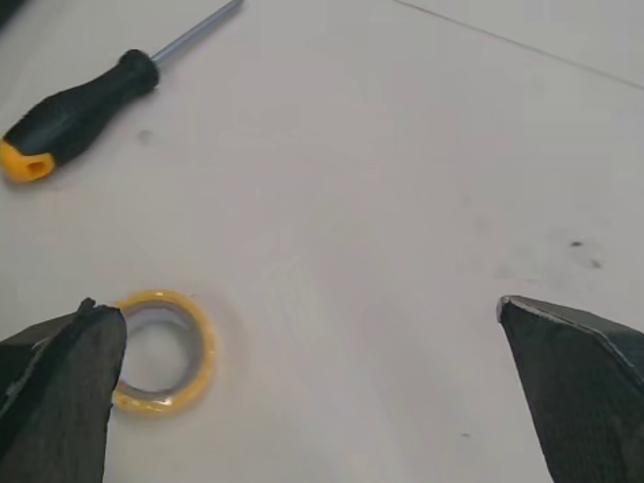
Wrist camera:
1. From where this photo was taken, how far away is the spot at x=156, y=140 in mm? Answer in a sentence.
It's roughly 220 mm from the lens.
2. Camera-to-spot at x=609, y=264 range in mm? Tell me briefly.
About 214 mm from the camera.
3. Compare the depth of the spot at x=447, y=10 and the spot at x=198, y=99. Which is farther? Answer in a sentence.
I'd go with the spot at x=447, y=10.
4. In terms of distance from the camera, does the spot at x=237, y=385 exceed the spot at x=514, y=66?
No.
